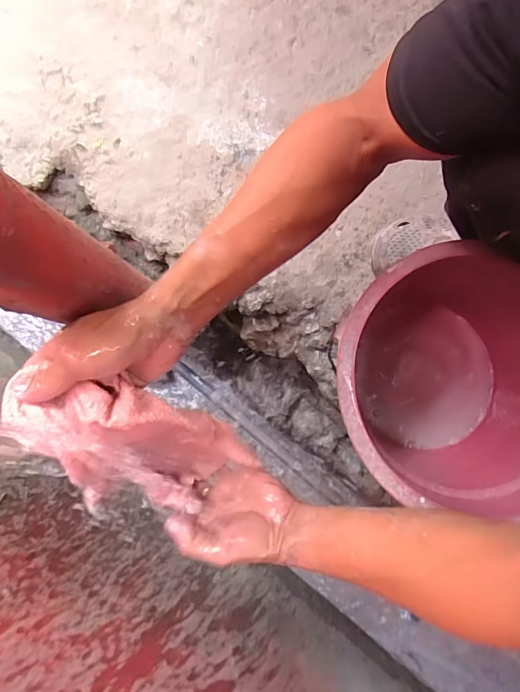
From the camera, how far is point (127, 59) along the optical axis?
0.703 meters

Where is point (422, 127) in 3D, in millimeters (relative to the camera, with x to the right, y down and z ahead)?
(104, -141, 245)

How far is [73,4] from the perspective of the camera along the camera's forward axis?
0.747 metres

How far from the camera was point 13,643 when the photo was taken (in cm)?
45.6

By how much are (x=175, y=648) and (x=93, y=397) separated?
41.7cm

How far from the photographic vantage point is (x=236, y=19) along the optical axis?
2.286 feet

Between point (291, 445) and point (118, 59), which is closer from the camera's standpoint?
point (118, 59)

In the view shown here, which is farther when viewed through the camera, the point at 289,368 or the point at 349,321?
the point at 289,368

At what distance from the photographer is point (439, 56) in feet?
0.718

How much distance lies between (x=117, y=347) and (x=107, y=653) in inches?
14.87

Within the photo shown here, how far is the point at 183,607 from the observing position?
67.2cm

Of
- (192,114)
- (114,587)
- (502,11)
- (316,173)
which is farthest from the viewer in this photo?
(192,114)

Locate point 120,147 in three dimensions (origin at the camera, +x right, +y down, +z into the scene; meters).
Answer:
(-0.229, -0.338, 0.689)

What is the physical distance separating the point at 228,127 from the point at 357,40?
292mm

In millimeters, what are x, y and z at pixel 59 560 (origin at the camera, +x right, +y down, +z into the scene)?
(-238, 249, 584)

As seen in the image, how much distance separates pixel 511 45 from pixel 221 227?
0.220 meters

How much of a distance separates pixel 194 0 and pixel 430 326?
72.7 cm

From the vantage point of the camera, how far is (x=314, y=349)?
67.6 cm

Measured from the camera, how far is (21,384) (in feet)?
1.115

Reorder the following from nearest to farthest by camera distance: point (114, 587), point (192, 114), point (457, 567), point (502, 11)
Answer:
point (502, 11) → point (457, 567) → point (114, 587) → point (192, 114)

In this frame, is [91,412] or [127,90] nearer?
[91,412]

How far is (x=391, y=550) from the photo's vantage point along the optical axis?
1.249 feet

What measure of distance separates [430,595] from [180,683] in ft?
1.148
